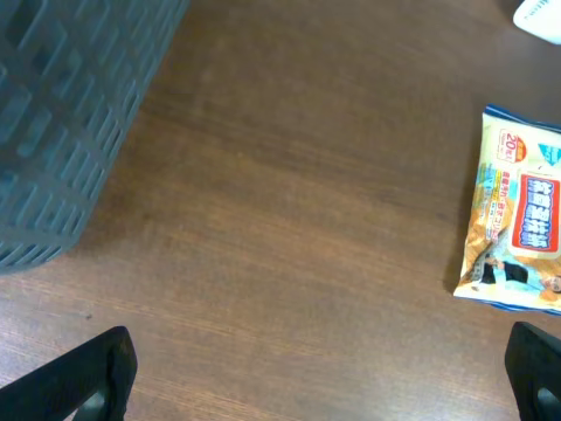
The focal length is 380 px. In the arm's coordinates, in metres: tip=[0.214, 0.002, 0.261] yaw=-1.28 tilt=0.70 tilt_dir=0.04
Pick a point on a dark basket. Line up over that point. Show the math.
Dark basket: pixel (56, 59)
Spot straight below the gripper: (261, 308)
Offset right in the image ≈ -0.116 m
Offset up in the image ≈ 0.125 m
Image right, in the arm's axes = (cos(yaw), sin(yaw)) = (cos(-1.28), sin(-1.28)) = (0.287, -0.958)
Image up, in the arm's axes = (-sin(yaw), cos(yaw)) = (0.958, 0.287)
Move = offset right × image right + offset up × image up = -0.116 × (0.287, -0.958) + 0.125 × (0.958, 0.287) = (0.086, 0.147) m
New position = tip + move = (0.214, 0.002) + (0.086, 0.147) = (0.300, 0.149) m
Distance to move = √(0.086² + 0.147²) = 0.170 m
Lined up to begin with (within 0.02 m)? 0.170 ≥ 0.02, so no
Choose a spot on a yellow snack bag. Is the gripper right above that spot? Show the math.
Yellow snack bag: pixel (518, 276)
Spot straight below the gripper: (261, 308)
Offset right in the image ≈ 0.254 m
Offset up in the image ≈ 0.032 m
Image right, in the arm's axes = (cos(yaw), sin(yaw)) = (cos(-1.28), sin(-1.28)) = (0.287, -0.958)
Image up, in the arm's axes = (-sin(yaw), cos(yaw)) = (0.958, 0.287)
Move = offset right × image right + offset up × image up = 0.254 × (0.287, -0.958) + 0.032 × (0.958, 0.287) = (0.104, -0.234) m
New position = tip + move = (0.214, 0.002) + (0.104, -0.234) = (0.318, -0.232) m
Distance to move = √(0.104² + (-0.234)²) = 0.256 m
Lined up (within 0.02 m)? 0.256 ≥ 0.02, so no
